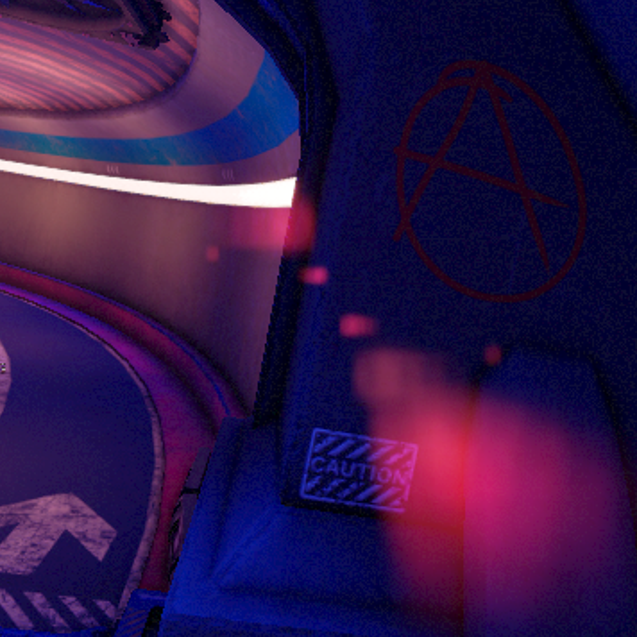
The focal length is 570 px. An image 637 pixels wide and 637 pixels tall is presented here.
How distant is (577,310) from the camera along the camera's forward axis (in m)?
4.71

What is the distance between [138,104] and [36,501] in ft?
59.5

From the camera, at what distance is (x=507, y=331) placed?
4.70 m

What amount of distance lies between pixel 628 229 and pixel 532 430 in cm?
186

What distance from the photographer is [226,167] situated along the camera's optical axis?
73.7ft

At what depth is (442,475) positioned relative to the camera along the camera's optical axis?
4.83 metres

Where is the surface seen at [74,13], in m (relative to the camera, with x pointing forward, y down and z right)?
(14.08, -7.59, -6.05)

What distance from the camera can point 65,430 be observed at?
57.2 feet

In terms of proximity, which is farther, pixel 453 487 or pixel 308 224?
pixel 308 224

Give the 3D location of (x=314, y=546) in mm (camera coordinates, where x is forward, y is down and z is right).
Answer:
(4635, 1807, -30)

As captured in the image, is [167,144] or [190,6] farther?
[167,144]

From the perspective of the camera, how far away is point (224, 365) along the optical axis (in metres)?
21.4

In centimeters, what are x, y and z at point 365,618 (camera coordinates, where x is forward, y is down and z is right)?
(436, 223, 36)

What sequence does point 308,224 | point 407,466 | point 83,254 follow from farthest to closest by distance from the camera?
point 83,254
point 308,224
point 407,466

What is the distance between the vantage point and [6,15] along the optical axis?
45.9ft

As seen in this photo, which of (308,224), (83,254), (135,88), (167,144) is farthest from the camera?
(83,254)

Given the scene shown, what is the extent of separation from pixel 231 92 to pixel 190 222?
40.3ft

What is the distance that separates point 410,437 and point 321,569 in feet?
4.08

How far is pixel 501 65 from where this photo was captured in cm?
439

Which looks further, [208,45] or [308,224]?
[208,45]

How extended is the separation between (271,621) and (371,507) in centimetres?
117

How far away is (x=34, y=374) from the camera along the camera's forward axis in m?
22.1

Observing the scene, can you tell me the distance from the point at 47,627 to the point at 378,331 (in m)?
8.42
